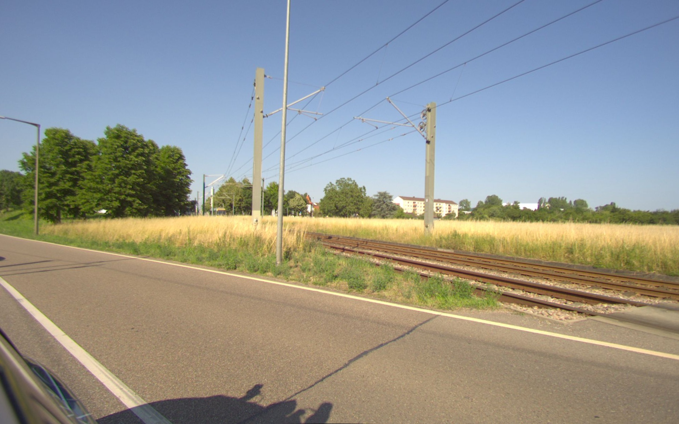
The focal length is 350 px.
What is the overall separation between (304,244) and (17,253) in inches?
492

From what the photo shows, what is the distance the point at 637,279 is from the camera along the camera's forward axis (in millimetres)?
8543

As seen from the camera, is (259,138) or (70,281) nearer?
(70,281)

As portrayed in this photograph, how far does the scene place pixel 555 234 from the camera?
45.5 ft

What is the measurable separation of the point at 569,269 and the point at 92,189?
1602 inches

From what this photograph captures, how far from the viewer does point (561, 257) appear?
37.6 ft

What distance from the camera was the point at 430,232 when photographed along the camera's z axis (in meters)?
17.4

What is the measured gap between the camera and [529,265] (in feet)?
36.3

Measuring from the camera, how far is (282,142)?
30.0 ft

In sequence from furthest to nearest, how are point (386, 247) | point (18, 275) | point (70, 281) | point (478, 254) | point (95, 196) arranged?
point (95, 196)
point (386, 247)
point (478, 254)
point (18, 275)
point (70, 281)

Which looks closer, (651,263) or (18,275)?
(18,275)

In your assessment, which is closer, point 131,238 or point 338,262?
point 338,262

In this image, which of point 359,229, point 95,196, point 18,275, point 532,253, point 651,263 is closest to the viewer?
point 18,275

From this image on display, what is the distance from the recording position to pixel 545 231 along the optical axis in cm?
1476

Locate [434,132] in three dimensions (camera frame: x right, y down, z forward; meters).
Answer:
(5.22, -3.97, 18.43)

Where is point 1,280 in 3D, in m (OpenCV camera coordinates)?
(-7.54, 1.53, 8.00)

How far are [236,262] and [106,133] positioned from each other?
36607 mm

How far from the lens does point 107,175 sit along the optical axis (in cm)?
3600

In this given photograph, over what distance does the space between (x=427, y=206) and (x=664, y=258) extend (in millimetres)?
10004

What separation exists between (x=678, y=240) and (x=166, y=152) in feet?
155

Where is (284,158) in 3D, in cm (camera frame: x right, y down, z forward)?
(-129, -132, 915)

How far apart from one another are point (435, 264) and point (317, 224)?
2059 cm

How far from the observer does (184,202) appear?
4491 centimetres
